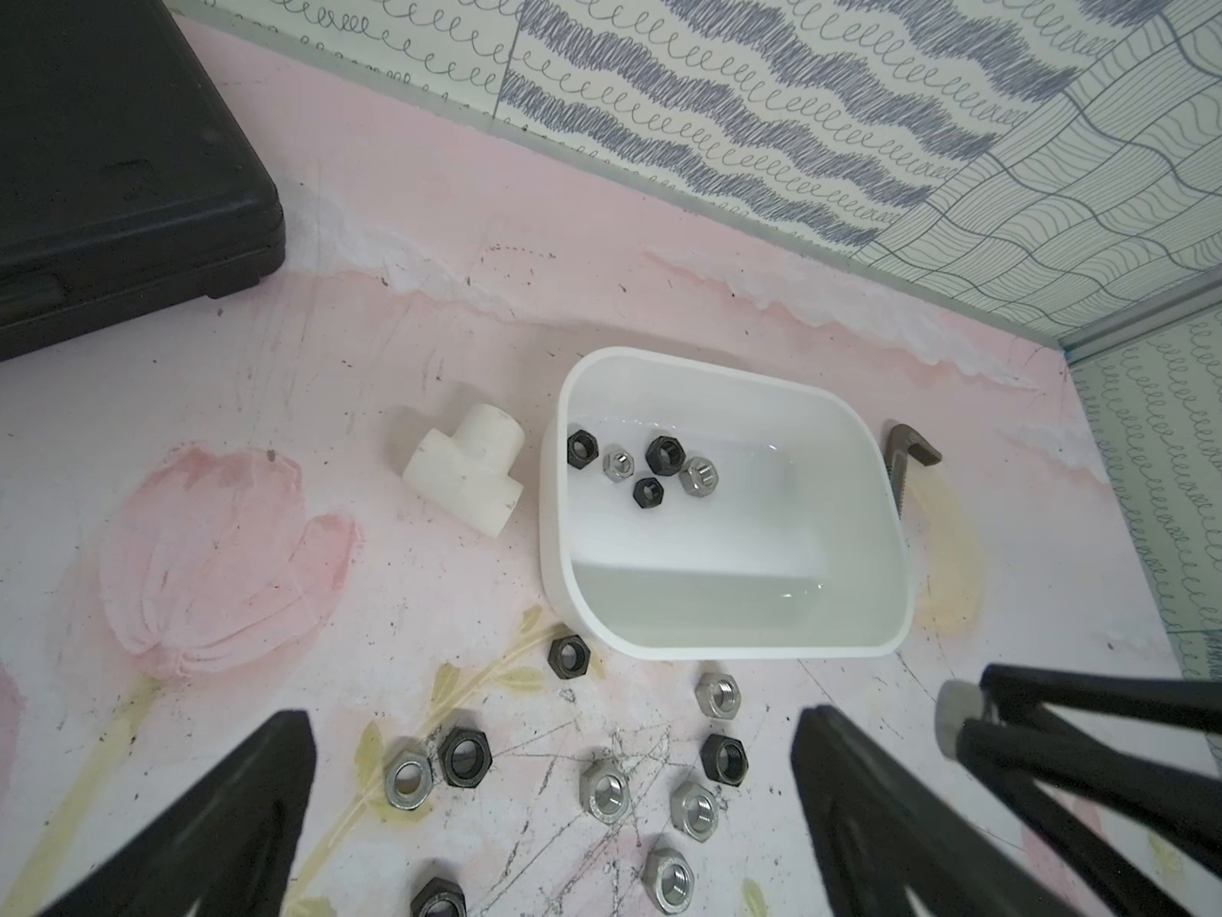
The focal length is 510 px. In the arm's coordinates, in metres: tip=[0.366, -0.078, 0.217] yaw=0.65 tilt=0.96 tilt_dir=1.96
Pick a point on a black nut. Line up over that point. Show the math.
Black nut: at (464, 769)
Where the gripper would land: (425, 721)
Offset right in the image ≈ 0.021 m
Offset up in the image ≈ -0.020 m
Image right, in the arm's axes = (cos(yaw), sin(yaw)) = (cos(0.65), sin(0.65)) = (0.796, 0.605)
Image up, in the arm's axes = (-sin(yaw), cos(yaw)) = (-0.605, 0.796)
Move = offset right × image right + offset up × image up = 0.021 × (0.796, 0.605) + (-0.020) × (-0.605, 0.796) = (0.029, -0.003) m
Target = tip + move = (0.366, -0.078) + (0.029, -0.003) = (0.395, -0.081) m
Distance to move = √(0.029² + (-0.003)²) = 0.029 m
Lined up to begin with (within 0.02 m)? 0.029 ≥ 0.02, so no
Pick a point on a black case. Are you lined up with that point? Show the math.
Black case: at (52, 189)
Where the gripper would land: (425, 721)
Offset right in the image ≈ -0.194 m
Offset up in the image ≈ 0.202 m
Image right, in the arm's axes = (cos(yaw), sin(yaw)) = (cos(0.65), sin(0.65)) = (0.796, 0.605)
Image up, in the arm's axes = (-sin(yaw), cos(yaw)) = (-0.605, 0.796)
Move = offset right × image right + offset up × image up = -0.194 × (0.796, 0.605) + 0.202 × (-0.605, 0.796) = (-0.277, 0.043) m
Target = tip + move = (0.366, -0.078) + (-0.277, 0.043) = (0.089, -0.035) m
Distance to move = √((-0.277)² + 0.043²) = 0.280 m
Lined up (within 0.02 m)? 0.280 ≥ 0.02, so no
